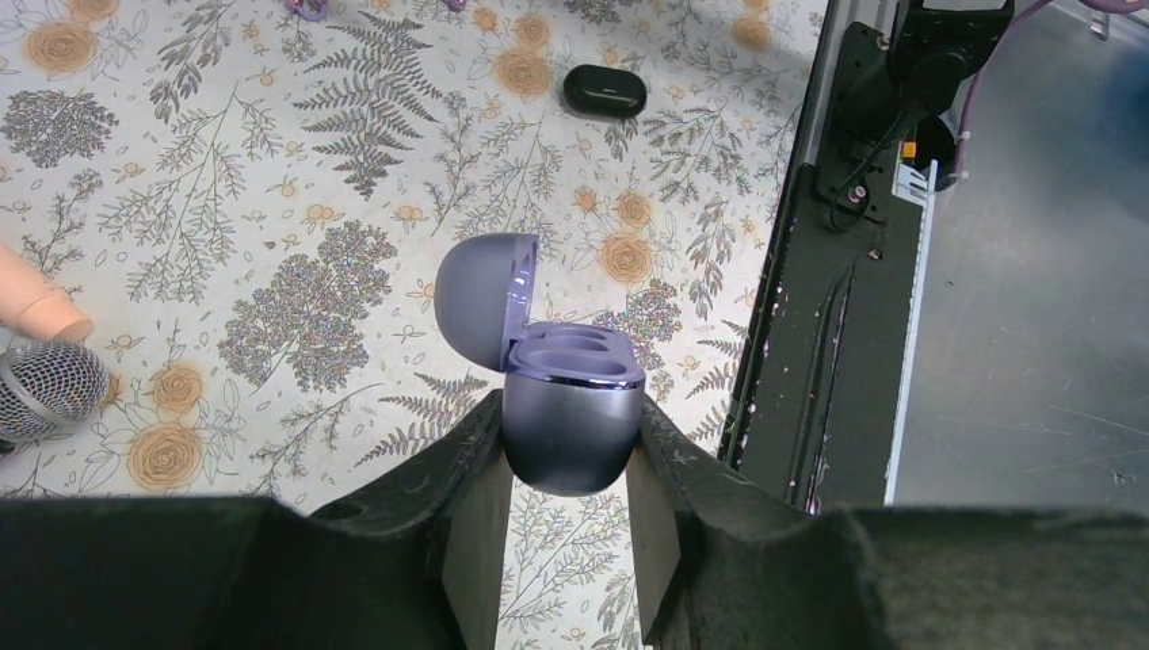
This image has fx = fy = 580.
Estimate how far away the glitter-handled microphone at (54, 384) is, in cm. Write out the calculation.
Real size ≈ 4.8 cm
Edge pixels: (54, 341), (54, 431)
Size in pixels = 431 - 341 = 90 px
Distance = focal length * real size / size in pixels = 580 * 4.8 / 90 = 30.9 cm
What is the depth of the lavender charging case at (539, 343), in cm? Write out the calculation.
Real size ≈ 5.3 cm
Edge pixels: (484, 236), (611, 483)
Size in pixels = sqrt((611 - 484)^2 + (483 - 236)^2) = 278 px
Distance = focal length * real size / size in pixels = 580 * 5.3 / 278 = 11.1 cm
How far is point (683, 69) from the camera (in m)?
0.50
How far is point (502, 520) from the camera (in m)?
0.13
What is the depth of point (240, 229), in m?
0.39
